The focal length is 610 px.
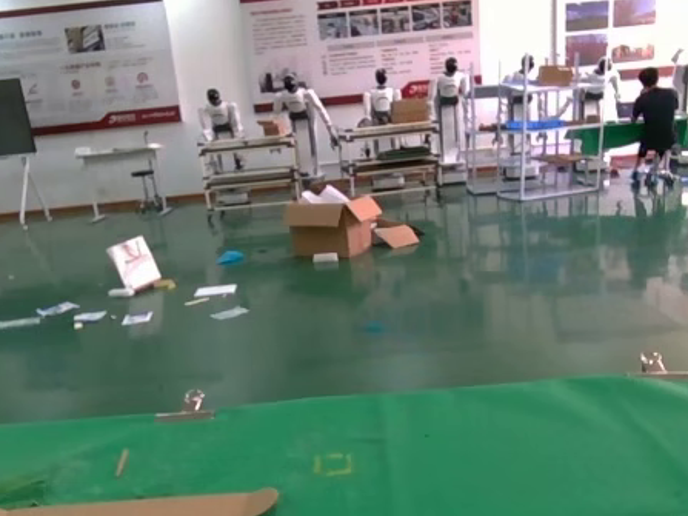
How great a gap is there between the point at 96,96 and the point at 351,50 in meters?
2.71

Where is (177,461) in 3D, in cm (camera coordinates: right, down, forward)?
(-18.2, 22.3, 65.0)

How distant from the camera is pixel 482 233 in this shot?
16.446 feet

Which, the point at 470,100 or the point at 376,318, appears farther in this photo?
the point at 470,100

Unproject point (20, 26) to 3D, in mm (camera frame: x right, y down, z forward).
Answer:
(-3252, -2318, 6240)

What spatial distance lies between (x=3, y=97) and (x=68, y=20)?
1.05 metres

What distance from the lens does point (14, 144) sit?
6470 mm

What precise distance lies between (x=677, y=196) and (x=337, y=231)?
144.20 inches

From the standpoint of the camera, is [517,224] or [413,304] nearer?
[413,304]

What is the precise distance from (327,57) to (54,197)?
10.811ft

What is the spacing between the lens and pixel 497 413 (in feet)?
2.24

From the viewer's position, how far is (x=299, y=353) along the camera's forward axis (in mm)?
2919

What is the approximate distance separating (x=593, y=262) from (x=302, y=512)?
12.771 ft

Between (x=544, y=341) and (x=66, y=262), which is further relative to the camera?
(x=66, y=262)

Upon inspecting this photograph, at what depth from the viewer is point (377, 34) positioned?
6.49 meters

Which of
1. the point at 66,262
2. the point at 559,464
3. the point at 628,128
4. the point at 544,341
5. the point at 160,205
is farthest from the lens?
the point at 160,205

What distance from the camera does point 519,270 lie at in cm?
399.2

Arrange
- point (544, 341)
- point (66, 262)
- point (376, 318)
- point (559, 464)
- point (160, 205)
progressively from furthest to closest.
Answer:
1. point (160, 205)
2. point (66, 262)
3. point (376, 318)
4. point (544, 341)
5. point (559, 464)

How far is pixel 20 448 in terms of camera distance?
2.312 feet

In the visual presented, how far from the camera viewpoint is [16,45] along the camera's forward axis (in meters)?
6.27

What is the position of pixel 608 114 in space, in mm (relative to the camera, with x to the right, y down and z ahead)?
(2818, -1520, 6455)

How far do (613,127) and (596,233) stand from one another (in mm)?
1900

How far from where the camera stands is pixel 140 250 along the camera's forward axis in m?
3.99
